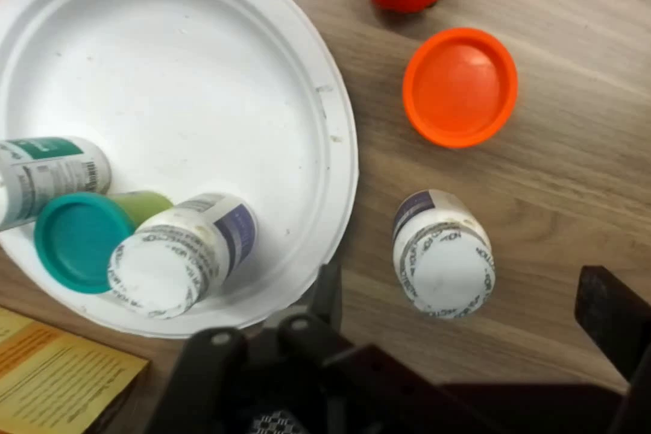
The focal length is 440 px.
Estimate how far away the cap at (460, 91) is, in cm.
18.9
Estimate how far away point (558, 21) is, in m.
0.240
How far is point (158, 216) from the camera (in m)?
0.205
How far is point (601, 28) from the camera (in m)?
0.240
